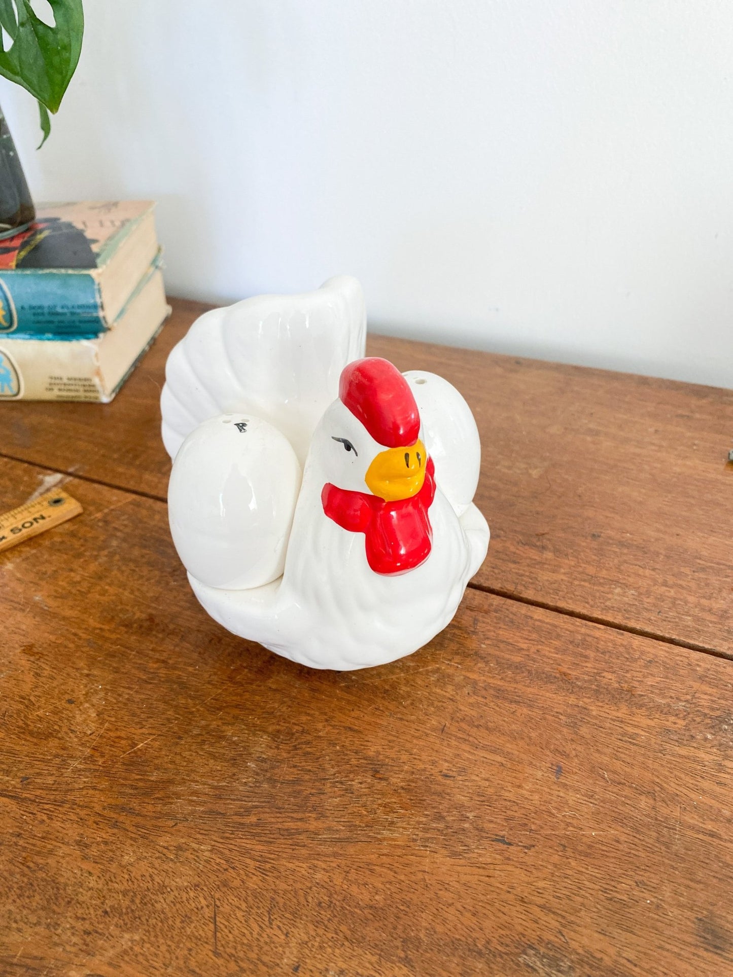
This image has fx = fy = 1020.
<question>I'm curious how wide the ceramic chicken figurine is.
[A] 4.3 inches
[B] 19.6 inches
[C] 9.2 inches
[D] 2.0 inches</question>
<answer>A</answer>
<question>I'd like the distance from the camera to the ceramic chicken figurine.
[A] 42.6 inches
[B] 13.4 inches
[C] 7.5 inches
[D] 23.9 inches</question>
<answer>B</answer>
